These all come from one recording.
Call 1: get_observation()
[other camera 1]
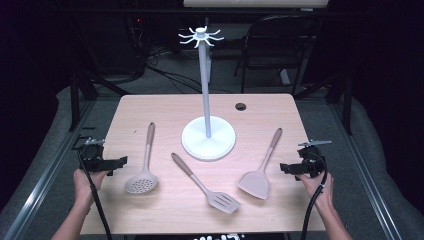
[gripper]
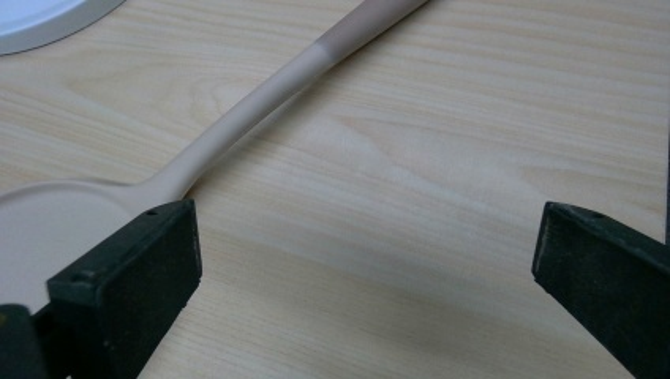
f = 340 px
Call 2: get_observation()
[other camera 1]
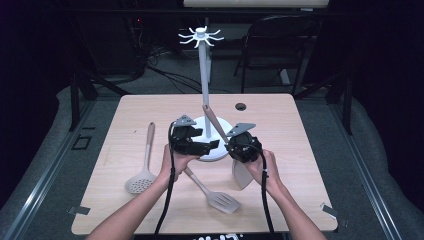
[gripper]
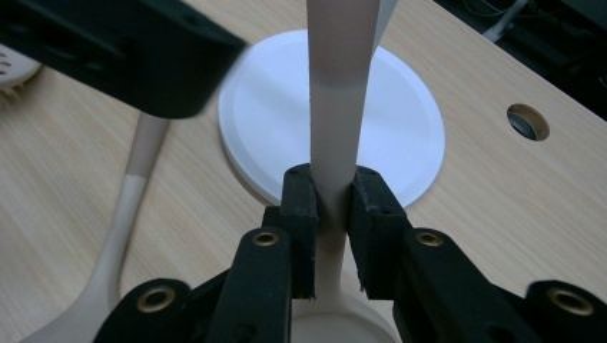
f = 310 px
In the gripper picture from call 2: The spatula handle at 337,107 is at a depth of 6.6 centimeters.
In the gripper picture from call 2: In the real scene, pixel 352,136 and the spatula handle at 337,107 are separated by 0.9 centimeters, point to point.
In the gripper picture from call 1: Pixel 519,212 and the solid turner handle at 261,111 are 12.3 centimeters apart.
